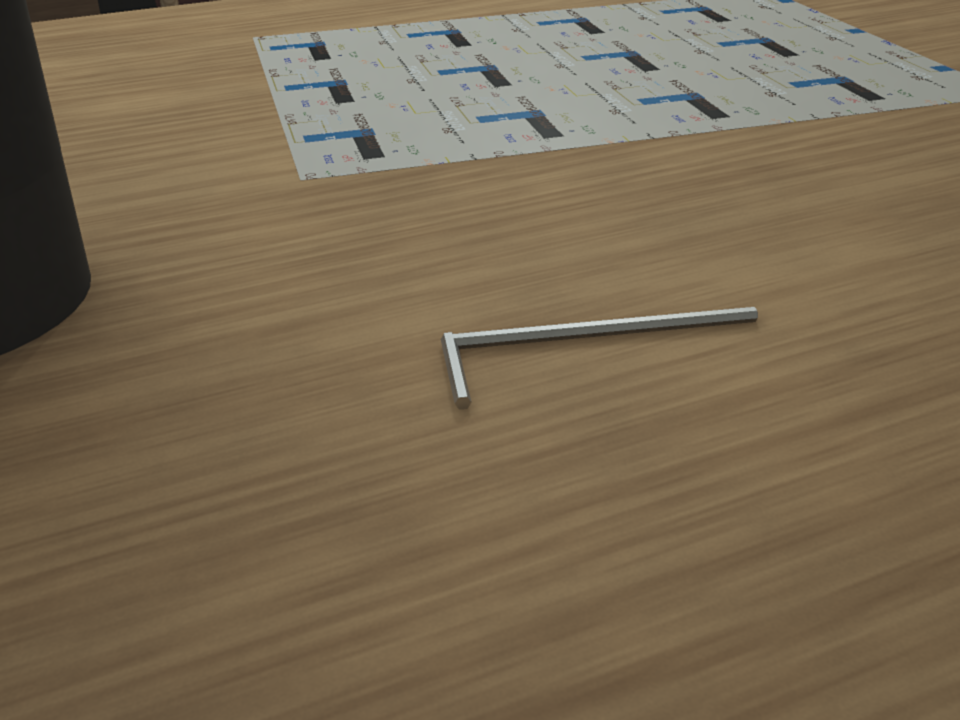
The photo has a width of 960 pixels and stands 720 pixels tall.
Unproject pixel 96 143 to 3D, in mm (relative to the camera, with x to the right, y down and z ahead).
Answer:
(-151, -86, 420)

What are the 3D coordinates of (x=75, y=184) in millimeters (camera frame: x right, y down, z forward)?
(-146, -63, 383)

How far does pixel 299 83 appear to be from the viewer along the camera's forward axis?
1.582 feet

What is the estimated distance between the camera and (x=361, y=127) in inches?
16.85

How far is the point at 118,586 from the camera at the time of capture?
20.3 cm

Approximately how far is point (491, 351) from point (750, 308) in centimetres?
7.1

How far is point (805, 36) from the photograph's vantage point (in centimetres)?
53.0

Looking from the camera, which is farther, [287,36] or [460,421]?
[287,36]

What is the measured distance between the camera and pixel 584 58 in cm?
50.6

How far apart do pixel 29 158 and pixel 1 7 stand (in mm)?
37

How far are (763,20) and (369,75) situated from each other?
217 millimetres

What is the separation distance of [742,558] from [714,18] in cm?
42.8

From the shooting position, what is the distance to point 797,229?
335 millimetres

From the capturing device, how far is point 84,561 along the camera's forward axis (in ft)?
0.688

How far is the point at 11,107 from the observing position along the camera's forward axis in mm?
265

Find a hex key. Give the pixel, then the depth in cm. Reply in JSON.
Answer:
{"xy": [574, 332], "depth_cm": 27.8}

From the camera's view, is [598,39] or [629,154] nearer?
[629,154]
